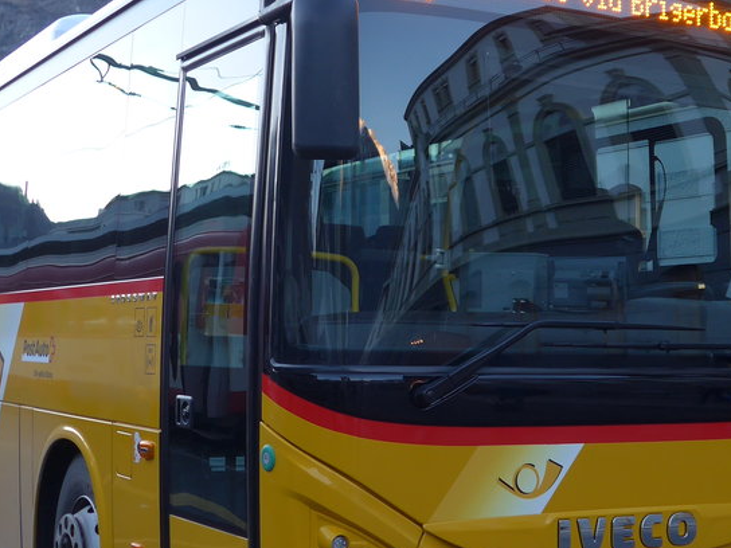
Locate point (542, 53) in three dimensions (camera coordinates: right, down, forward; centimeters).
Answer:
(59, -74, 460)

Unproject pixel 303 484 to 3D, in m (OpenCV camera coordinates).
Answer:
(-0.18, 0.62, 4.15)

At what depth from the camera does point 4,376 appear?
717 cm

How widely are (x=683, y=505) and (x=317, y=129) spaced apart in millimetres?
1782

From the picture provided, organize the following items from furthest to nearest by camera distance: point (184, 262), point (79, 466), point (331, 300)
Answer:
point (79, 466) > point (184, 262) > point (331, 300)

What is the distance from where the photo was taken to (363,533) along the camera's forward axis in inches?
162

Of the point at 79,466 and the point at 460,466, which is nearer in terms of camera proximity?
the point at 460,466

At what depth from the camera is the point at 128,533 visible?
5.46m

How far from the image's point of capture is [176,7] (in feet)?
18.2

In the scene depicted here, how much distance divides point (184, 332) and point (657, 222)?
1.69 metres

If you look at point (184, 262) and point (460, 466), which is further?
point (184, 262)

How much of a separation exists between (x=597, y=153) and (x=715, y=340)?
2.48 ft

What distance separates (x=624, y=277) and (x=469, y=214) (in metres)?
0.59

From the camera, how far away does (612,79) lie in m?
4.70

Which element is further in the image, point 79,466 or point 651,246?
point 79,466

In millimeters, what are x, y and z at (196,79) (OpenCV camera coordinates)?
(-630, -727, 5200)

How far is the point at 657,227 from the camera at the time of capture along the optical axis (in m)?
4.59

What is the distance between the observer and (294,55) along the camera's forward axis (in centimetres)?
405

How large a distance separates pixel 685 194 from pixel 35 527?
3.54 meters

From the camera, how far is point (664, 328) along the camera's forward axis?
4.54 metres

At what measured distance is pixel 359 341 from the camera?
4159 mm

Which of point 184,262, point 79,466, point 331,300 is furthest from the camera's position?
point 79,466

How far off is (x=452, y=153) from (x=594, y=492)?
1.17 metres
